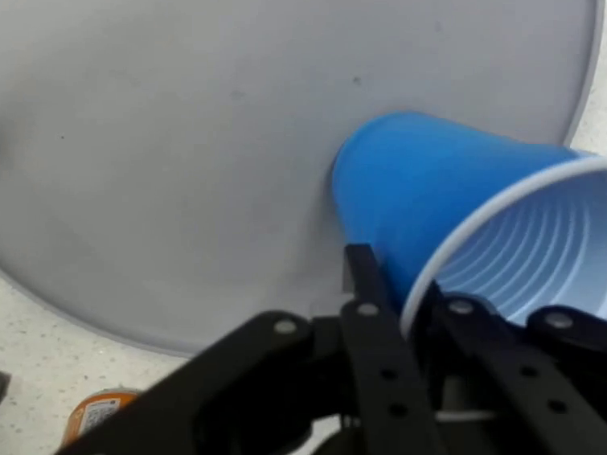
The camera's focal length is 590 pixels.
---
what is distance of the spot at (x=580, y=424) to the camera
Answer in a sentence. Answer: I'd estimate 3.4 inches.
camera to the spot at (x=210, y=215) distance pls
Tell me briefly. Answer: Somewhere near 10.1 inches.
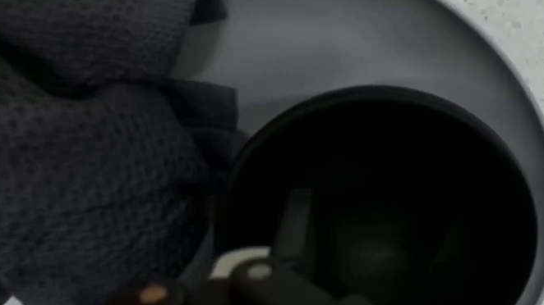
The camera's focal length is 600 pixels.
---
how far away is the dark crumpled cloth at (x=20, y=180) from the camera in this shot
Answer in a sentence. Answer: It's 8.4 inches away.
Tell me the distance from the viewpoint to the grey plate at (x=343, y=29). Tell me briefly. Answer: Roughly 10.0 inches.
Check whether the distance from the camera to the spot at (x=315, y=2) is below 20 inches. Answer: yes
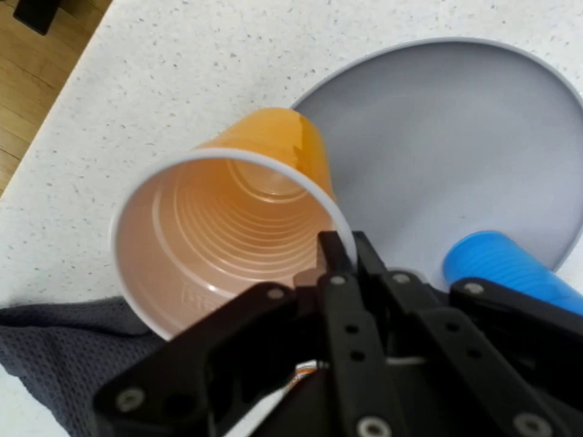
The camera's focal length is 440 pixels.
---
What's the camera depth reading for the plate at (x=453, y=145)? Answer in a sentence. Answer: I'd say 12.7 inches.
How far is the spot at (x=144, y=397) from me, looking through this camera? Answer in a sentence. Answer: The depth is 3.2 inches.
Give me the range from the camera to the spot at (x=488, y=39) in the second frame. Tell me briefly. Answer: Approximately 9.1 inches.
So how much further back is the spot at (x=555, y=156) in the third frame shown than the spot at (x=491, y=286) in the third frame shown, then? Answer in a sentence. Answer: That's about 8.2 inches.
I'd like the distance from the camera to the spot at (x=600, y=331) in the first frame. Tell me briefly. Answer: Estimated at 4.6 inches.
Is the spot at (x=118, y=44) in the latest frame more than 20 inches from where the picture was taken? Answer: no
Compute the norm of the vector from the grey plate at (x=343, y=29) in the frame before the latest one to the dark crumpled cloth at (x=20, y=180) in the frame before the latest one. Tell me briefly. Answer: About 5.3 inches, straight-line.
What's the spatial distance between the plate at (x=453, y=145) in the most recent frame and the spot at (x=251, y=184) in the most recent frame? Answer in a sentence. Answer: My estimate is 6.3 inches.
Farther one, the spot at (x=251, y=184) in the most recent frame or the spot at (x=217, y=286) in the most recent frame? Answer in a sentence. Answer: The spot at (x=251, y=184) in the most recent frame is further.
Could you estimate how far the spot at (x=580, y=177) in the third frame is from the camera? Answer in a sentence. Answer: Its depth is about 13.4 inches.
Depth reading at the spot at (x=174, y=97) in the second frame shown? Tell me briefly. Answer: Around 10.8 inches.
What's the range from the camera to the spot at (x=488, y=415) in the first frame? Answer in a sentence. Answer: It's about 3.9 inches away.
